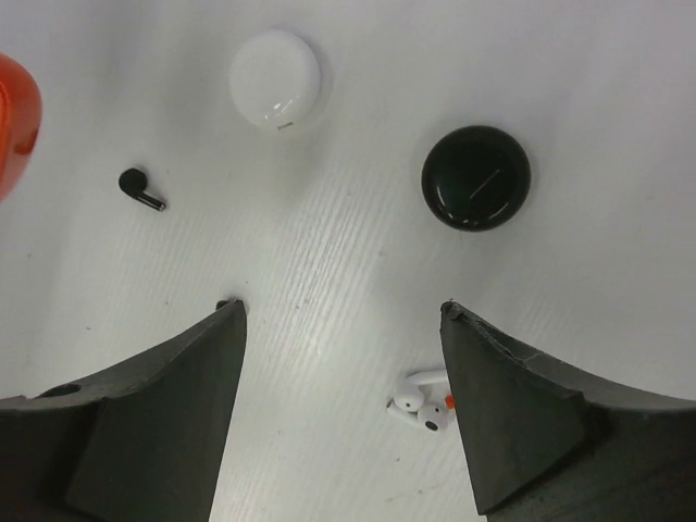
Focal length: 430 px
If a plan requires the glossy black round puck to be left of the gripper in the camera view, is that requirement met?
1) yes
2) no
2) no
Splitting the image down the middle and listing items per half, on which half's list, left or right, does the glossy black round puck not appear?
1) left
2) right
1) left
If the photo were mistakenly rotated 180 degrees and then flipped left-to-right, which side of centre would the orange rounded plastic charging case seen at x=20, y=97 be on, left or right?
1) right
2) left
2) left
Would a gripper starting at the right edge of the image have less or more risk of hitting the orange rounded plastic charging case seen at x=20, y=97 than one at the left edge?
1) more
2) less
2) less
